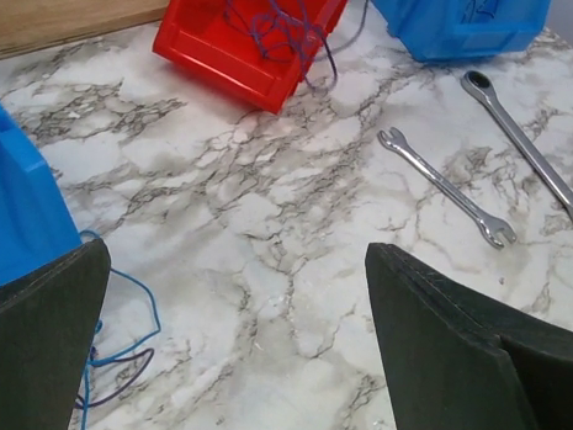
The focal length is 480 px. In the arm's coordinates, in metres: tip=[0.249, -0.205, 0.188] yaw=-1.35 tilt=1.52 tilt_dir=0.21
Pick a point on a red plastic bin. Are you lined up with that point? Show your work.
Red plastic bin: pixel (196, 38)
Spot straight below the gripper: (178, 398)
Gap right in the image ≈ -0.018 m (measured in the arm's xy plane; from this camera angle, the point appears right of the landing spot)
Gap up in the image ≈ 0.267 m
Image right, in the arm's axes = (cos(yaw), sin(yaw)) = (cos(-1.35), sin(-1.35)) = (0.219, -0.976)
Image up, in the arm's axes = (-sin(yaw), cos(yaw)) = (0.976, 0.219)
Move = gap right × image right + gap up × image up = -0.018 × (0.219, -0.976) + 0.267 × (0.976, 0.219) = (0.257, 0.076) m
Target = tip + move = (0.249, -0.205) + (0.257, 0.076) = (0.506, -0.129) m
Distance to move = √(0.257² + 0.076²) = 0.268 m
Lined up (within 0.02 m)? 0.268 ≥ 0.02, so no
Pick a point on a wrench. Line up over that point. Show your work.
Wrench: pixel (494, 227)
Spot straight below the gripper: (178, 398)
Gap right in the image ≈ 0.259 m
Gap up in the image ≈ 0.156 m
Image right, in the arm's axes = (cos(yaw), sin(yaw)) = (cos(-1.35), sin(-1.35)) = (0.219, -0.976)
Image up, in the arm's axes = (-sin(yaw), cos(yaw)) = (0.976, 0.219)
Move = gap right × image right + gap up × image up = 0.259 × (0.219, -0.976) + 0.156 × (0.976, 0.219) = (0.209, -0.219) m
Target = tip + move = (0.249, -0.205) + (0.209, -0.219) = (0.458, -0.424) m
Distance to move = √(0.209² + (-0.219)²) = 0.303 m
Lined up before moving (within 0.02 m)? 0.303 ≥ 0.02, so no
